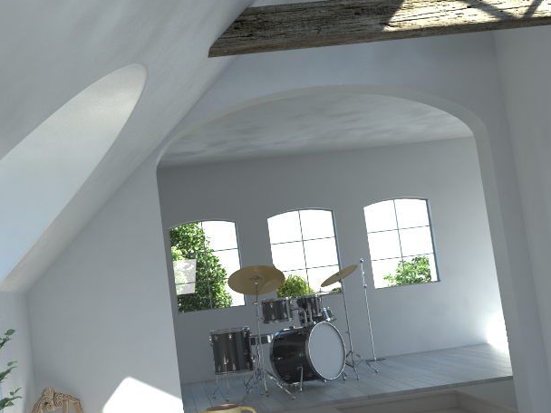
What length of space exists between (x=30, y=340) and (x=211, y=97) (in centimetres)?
222

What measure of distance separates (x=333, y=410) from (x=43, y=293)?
9.72 ft

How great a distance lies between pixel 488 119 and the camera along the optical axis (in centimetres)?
633

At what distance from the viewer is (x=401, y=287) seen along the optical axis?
1137 cm

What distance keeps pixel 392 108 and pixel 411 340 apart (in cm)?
377

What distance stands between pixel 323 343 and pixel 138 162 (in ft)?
12.9

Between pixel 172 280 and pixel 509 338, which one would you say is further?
pixel 172 280

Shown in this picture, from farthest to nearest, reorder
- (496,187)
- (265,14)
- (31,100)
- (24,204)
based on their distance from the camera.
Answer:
(496,187) > (265,14) > (24,204) > (31,100)

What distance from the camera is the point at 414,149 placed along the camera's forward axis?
11640 mm

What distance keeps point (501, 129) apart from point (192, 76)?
2629 mm

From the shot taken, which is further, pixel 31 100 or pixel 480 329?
pixel 480 329

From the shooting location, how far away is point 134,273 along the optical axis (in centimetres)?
582

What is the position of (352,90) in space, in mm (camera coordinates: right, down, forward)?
(608, -919, 6386)

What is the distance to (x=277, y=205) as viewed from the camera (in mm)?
11273

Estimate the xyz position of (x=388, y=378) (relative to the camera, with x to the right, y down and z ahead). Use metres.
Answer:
(1.23, 1.87, 8.85)

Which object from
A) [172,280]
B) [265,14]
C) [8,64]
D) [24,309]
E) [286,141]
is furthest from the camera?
[172,280]

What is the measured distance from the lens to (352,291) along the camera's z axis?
37.0 ft

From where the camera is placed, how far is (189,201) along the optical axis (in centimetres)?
1111

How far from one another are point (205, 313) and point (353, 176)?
285 cm

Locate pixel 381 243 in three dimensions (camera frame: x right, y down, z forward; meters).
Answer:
(1.51, 0.52, 11.52)

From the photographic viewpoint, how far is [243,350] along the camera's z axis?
8.68 metres

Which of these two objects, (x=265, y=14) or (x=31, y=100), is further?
(x=265, y=14)

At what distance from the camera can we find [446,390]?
303 inches
